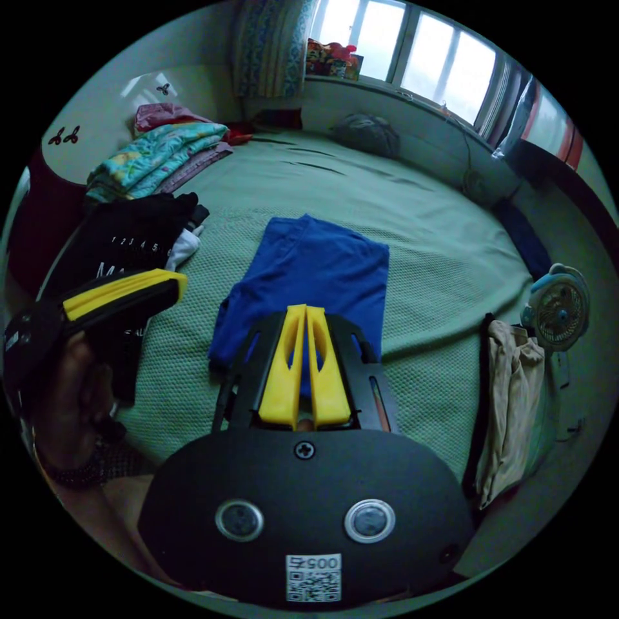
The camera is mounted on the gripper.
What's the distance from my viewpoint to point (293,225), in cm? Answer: Close to 34.9 cm.
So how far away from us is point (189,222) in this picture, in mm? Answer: I'd estimate 318 mm.
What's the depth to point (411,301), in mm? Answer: Approximately 347 mm.
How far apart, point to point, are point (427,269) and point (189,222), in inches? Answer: About 22.8 in.
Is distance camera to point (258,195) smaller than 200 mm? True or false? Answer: False
